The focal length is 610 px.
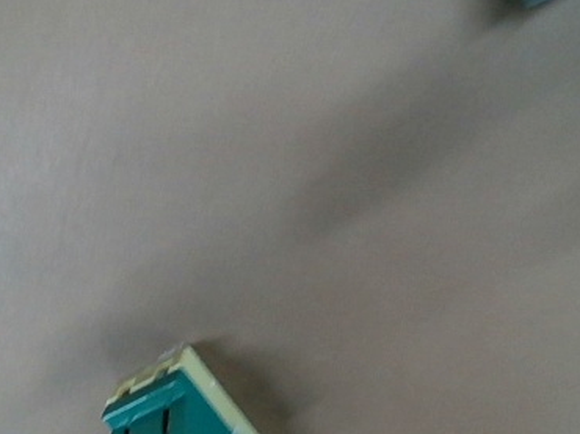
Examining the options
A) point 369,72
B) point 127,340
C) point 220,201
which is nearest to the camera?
point 369,72

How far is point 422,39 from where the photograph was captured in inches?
8.32

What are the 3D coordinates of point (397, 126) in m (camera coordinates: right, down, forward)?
(0.038, -0.032, 0.223)

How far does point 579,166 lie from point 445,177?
0.04m

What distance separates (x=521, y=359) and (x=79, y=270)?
0.19 m

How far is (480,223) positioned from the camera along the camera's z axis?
23.3 centimetres

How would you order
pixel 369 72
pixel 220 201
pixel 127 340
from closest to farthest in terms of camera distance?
1. pixel 369 72
2. pixel 220 201
3. pixel 127 340

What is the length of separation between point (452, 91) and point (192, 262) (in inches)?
4.68

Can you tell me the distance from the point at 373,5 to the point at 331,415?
0.17 meters

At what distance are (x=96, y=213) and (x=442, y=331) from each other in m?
0.15

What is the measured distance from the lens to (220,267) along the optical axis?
0.25m

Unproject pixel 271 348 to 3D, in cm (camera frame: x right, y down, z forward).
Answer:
(-0.8, 5.6, 25.9)

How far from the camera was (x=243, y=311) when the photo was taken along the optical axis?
0.25 m

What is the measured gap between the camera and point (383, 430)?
269 mm

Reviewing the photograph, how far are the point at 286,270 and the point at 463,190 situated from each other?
7.4 cm

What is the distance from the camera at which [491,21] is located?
20.7 cm

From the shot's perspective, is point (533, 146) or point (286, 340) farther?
point (286, 340)

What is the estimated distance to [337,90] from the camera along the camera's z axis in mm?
220

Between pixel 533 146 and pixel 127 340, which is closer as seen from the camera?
pixel 533 146

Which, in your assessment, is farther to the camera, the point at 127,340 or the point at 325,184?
the point at 127,340

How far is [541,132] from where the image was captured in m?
0.22

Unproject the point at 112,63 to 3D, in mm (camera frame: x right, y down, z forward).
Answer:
(-66, -57, 223)

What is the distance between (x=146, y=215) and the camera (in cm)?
24.2
